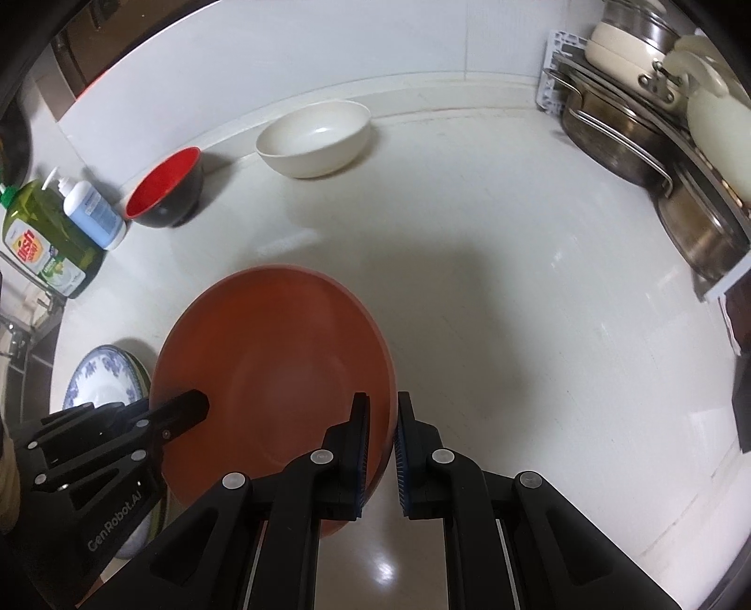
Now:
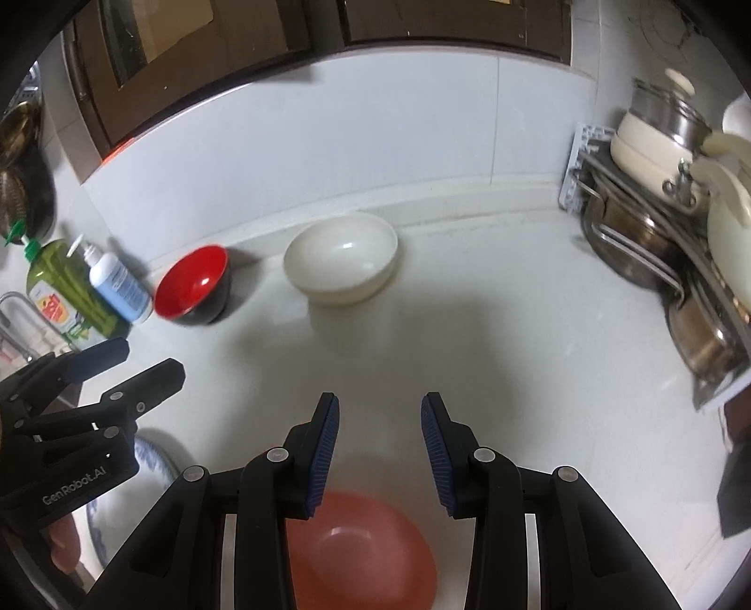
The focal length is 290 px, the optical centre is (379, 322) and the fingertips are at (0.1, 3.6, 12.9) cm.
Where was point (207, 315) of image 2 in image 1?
[178, 212]
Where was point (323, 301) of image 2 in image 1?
[296, 176]
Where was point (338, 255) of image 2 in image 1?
[311, 138]
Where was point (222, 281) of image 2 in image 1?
[193, 177]
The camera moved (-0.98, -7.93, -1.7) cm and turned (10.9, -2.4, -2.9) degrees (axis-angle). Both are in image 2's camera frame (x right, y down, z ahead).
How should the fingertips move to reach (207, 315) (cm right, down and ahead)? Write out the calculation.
Same point in image 1: (178, 212)
Lens distortion: too large to triangulate
Depth by eye ≈ 29.4 cm
Right of the camera ≈ -19.9 cm
Down from the camera ≈ -0.9 cm
From the fingertips = (right, down, depth) − fingertips = (-19.9, -0.9, 29.4) − (0.1, 3.6, 12.9) = (-20.0, -4.5, 16.5) cm
Between the fingers? no
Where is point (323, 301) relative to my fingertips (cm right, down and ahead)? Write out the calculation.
Same point in image 1: (296, 176)
Lens distortion: too large to triangulate
Depth by eye ≈ 29.2 cm
Right of the camera = (x − centre x) × depth ÷ focal length = (323 − 379) × 29.2 ÷ 290 = -5.6 cm
Down from the camera = (y − centre y) × depth ÷ focal length = (301 − 322) × 29.2 ÷ 290 = -2.1 cm
From the fingertips = (right, down, depth) − fingertips = (-5.6, -2.1, 29.2) − (0.1, 3.6, 12.9) = (-5.7, -5.7, 16.3) cm
Between the fingers? no
